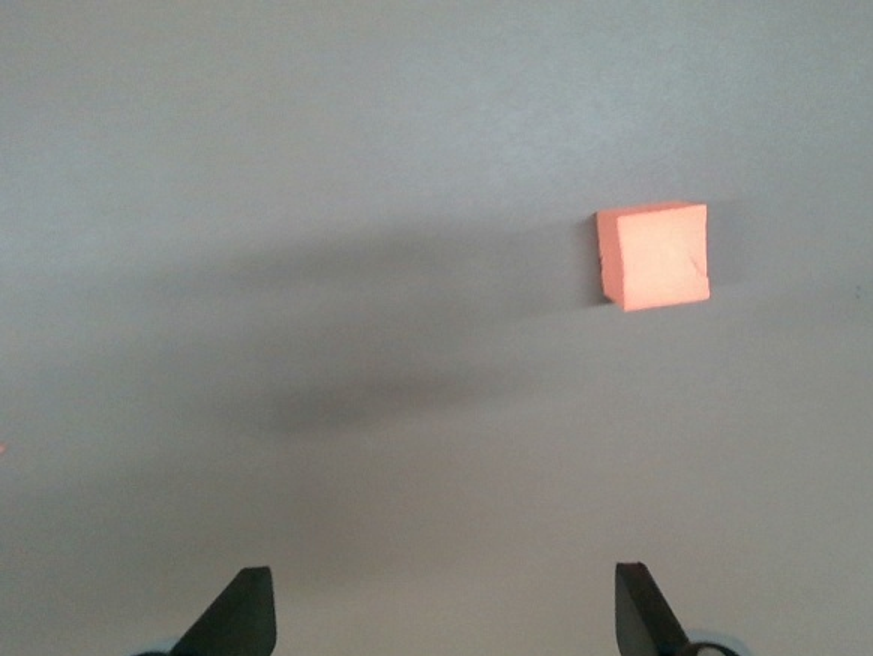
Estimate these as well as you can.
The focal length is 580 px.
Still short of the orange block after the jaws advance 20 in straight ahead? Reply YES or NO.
NO
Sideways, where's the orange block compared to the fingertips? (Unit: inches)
It's 5.0 in right.
